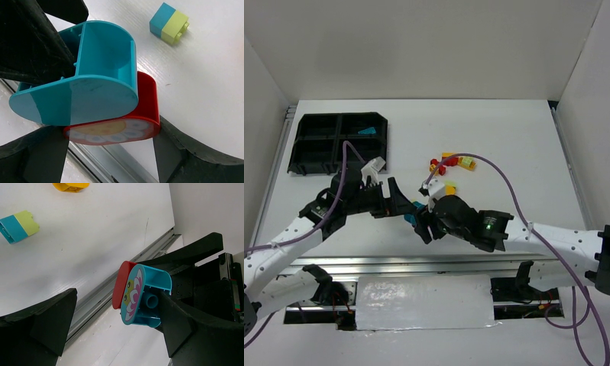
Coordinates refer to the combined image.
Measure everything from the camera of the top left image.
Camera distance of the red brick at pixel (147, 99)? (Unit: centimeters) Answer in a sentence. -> Relative to the camera, the red brick at pixel (147, 99) sits at a depth of 11.8 cm.
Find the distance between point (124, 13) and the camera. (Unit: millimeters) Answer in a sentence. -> Looking through the camera, point (124, 13) is about 294 mm away.
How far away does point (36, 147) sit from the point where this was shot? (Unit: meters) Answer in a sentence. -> The camera sees point (36, 147) at a depth of 0.088 m.
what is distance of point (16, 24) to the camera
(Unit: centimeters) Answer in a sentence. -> Seen from the camera, point (16, 24) lies at a depth of 6.5 cm.
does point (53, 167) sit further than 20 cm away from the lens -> no
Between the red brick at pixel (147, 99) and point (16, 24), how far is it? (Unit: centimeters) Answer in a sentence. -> In the real scene, point (16, 24) and the red brick at pixel (147, 99) are separated by 7.8 cm, point to point.
